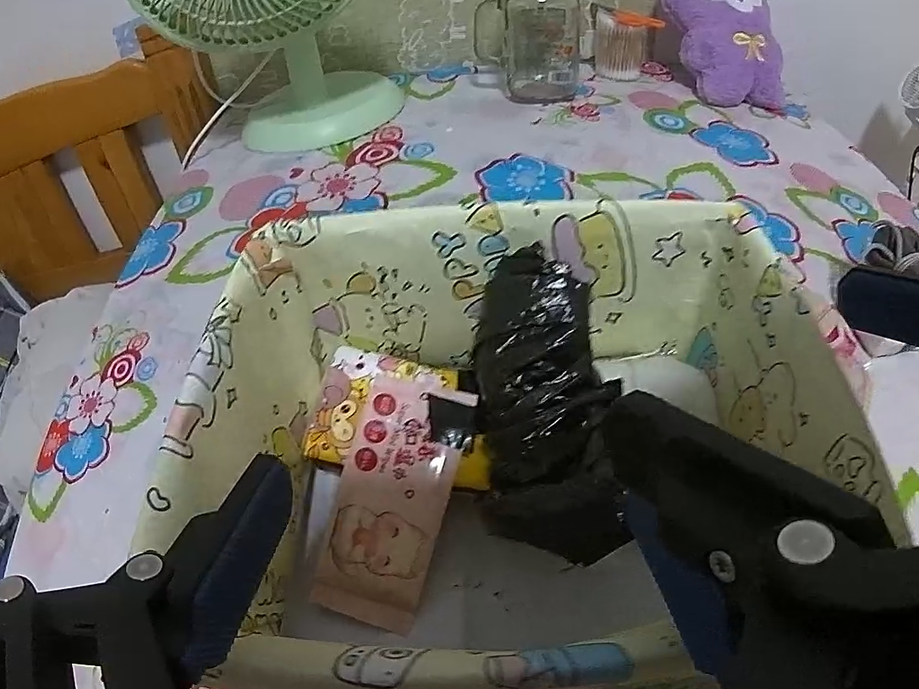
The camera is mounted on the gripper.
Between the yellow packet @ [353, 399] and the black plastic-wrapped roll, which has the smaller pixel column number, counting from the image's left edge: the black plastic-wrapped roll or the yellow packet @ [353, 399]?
The yellow packet
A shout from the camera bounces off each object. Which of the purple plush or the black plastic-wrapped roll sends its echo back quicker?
The black plastic-wrapped roll
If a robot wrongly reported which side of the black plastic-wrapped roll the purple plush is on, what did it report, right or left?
Left
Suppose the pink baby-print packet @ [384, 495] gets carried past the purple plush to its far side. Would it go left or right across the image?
Right
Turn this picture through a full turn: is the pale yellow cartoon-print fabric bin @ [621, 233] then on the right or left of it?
Right
